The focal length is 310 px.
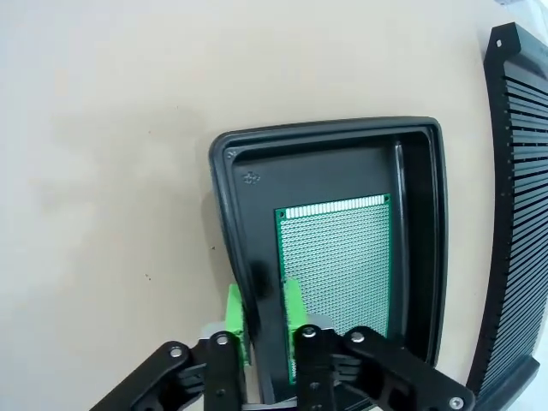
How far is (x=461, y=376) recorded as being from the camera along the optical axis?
0.27 meters

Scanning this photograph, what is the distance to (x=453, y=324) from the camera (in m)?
0.24

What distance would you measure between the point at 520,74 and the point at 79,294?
0.39 metres

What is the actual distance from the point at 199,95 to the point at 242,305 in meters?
0.10

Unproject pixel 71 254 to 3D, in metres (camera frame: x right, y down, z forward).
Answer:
(-0.098, 0.022, 0.128)

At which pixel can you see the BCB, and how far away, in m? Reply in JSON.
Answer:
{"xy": [342, 257], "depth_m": 0.176}

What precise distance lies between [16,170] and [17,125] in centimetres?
2.2

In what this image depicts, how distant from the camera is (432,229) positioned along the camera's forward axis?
0.576ft

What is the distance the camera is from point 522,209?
0.24 meters

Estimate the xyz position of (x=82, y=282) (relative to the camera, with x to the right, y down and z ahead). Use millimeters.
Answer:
(-95, 36, 131)

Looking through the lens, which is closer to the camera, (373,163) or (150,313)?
(150,313)

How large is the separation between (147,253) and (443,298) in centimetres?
18.5

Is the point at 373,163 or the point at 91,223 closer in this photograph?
the point at 91,223

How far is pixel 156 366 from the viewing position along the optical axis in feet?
0.28

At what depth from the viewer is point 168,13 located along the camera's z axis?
0.425 ft

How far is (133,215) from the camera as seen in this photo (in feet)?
0.45

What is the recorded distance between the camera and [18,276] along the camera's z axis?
117mm

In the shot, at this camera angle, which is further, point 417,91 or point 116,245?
point 417,91
